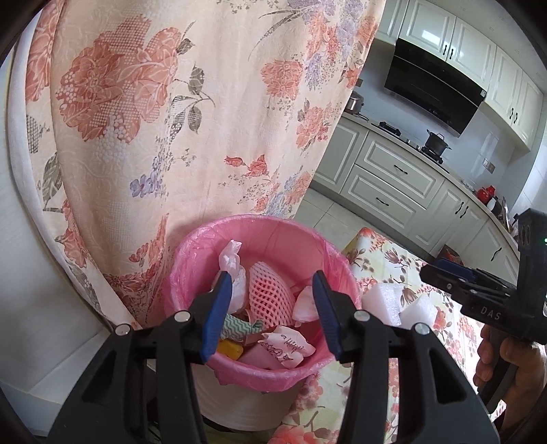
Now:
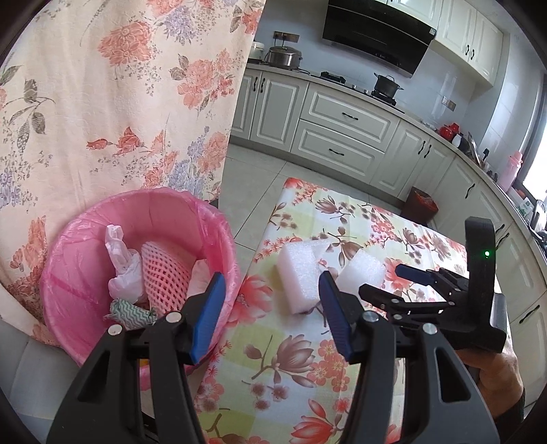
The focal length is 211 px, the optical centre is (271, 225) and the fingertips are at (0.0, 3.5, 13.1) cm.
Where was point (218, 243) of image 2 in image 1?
[341, 277]
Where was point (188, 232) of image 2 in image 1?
[298, 261]
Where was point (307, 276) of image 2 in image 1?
[392, 308]
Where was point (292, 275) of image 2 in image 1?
[382, 306]
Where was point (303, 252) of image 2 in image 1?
[389, 291]
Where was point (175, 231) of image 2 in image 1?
[284, 258]
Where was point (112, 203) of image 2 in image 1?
[240, 221]
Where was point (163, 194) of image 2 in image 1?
[292, 226]
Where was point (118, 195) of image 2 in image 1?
[248, 215]
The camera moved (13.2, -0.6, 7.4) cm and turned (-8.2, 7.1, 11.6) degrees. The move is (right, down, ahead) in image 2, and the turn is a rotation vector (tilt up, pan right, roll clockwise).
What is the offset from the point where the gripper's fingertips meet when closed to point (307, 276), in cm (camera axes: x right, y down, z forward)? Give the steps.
Match in image 1: (392, 308)
Lens distortion: too large to triangulate
Depth by eye ≈ 24.1 cm
Right of the camera ≈ 4.2 cm
Down from the camera ≈ 6.0 cm
Offset = (right, down, depth) - fingertips = (4.2, 6.0, 24.1) - (0.0, 3.5, 13.1) = (4.2, 2.5, 11.0) cm
Between the fingers? no
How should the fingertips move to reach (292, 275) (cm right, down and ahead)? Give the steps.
Match in image 1: (382, 306)
Lens distortion: too large to triangulate
Depth by eye ≈ 24.2 cm
Right of the camera ≈ 2.4 cm
Down from the camera ≈ 5.9 cm
Offset = (right, down, depth) - fingertips = (2.4, 5.9, 24.2) - (0.0, 3.5, 13.1) = (2.4, 2.4, 11.1) cm
Between the fingers? no
